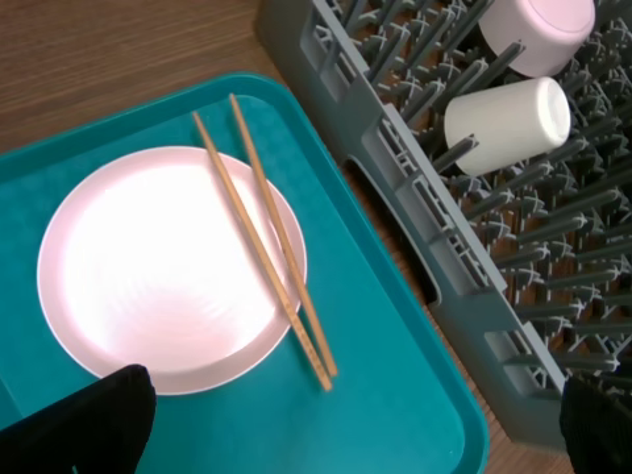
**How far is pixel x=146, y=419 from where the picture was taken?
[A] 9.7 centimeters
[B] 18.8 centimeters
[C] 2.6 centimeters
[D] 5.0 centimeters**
[A]

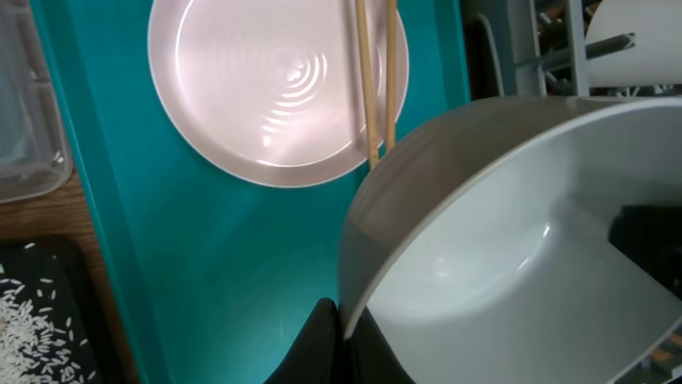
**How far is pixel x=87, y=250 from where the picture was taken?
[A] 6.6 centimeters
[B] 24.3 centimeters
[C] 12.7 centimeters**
[B]

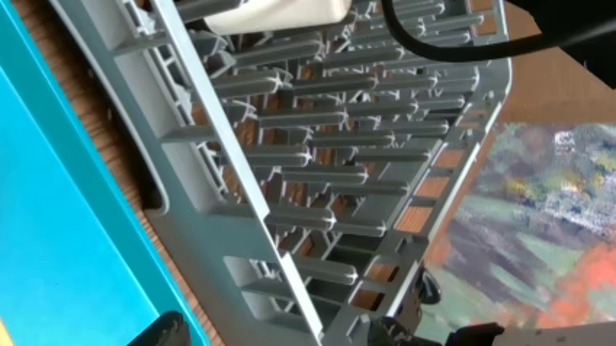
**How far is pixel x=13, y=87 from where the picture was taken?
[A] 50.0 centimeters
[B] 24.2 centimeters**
[B]

